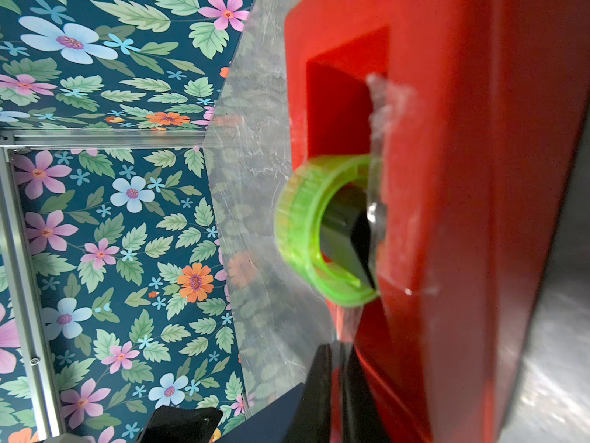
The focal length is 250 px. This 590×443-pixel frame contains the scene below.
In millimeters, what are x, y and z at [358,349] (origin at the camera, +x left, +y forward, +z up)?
(-25, 92, -45)

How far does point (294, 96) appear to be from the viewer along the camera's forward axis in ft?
0.240

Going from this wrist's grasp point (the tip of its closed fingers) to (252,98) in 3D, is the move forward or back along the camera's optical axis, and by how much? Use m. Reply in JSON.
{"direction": "forward", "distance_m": 0.210}

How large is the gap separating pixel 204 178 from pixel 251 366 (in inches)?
19.89

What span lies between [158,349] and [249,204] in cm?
57.9

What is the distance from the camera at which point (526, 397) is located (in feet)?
0.278

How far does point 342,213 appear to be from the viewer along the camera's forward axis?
0.056 metres

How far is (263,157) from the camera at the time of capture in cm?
30.3

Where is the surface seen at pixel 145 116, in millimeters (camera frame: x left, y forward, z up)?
(328, 610, 221)

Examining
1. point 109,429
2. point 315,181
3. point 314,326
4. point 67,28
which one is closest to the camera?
point 315,181

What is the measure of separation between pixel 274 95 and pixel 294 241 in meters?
0.221

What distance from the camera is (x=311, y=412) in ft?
0.208

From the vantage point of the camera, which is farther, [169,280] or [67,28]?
[169,280]

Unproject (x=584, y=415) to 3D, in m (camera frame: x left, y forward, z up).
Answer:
(-0.096, 0.070, -0.062)

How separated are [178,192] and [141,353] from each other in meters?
0.411

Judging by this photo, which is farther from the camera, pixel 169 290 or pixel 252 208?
pixel 169 290

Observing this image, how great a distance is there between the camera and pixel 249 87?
30.8 cm

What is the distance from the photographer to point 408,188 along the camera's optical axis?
0.132 ft

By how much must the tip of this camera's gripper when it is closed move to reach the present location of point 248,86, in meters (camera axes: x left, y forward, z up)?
(0.068, 0.216, 0.203)

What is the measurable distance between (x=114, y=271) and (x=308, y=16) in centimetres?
80.9

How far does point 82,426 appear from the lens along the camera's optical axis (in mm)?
689

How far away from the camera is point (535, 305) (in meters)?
0.077

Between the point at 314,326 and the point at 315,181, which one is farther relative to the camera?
the point at 314,326

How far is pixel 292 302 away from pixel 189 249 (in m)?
0.566

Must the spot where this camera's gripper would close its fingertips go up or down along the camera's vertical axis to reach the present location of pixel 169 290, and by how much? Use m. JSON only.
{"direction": "down", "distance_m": 0.131}

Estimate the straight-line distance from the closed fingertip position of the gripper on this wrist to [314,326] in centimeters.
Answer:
16.6

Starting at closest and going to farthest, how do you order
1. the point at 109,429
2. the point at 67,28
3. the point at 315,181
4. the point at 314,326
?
1. the point at 315,181
2. the point at 314,326
3. the point at 67,28
4. the point at 109,429
